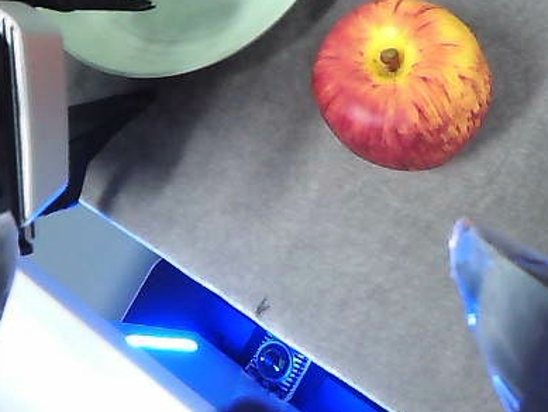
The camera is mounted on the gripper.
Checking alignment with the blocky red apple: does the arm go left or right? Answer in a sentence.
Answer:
With the gripper as reference, the blocky red apple sits to the right.
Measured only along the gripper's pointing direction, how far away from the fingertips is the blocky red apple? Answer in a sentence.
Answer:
Along the gripper's pointing direction, the blocky red apple lies ahead of the fingertips by 12.2 cm.
